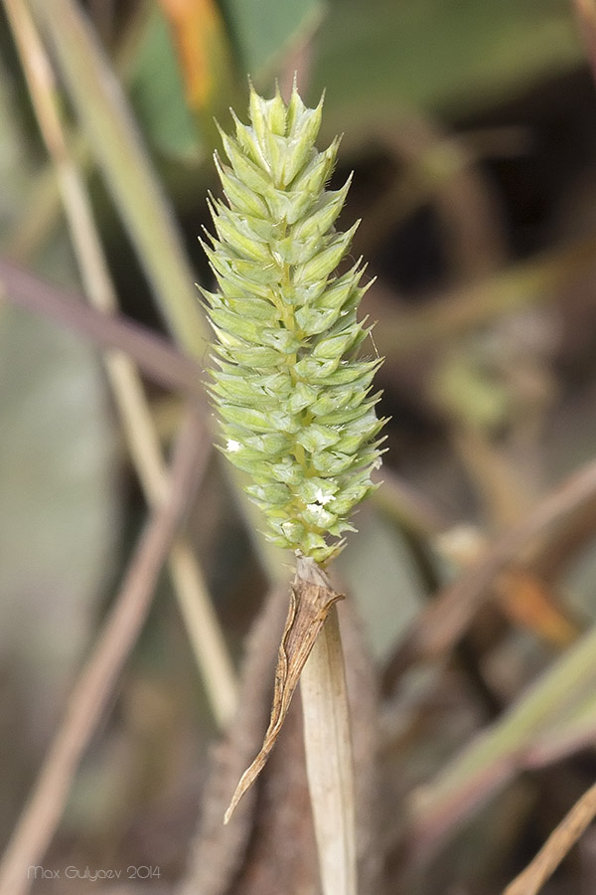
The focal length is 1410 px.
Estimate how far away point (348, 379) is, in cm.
6.3
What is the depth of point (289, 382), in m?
0.06
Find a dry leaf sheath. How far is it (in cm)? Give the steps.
Location: (290, 666)
Opposite edges: (226, 821), (318, 585)
Size in the image = √((318 − 226)² + (821 − 585)²) = 253 px
Real size ≈ 1.2 cm
Distance from the camera = focal length × real size ÷ size in the image = 1410 × 1.2 ÷ 253 = 6.7 cm
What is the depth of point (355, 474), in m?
0.07
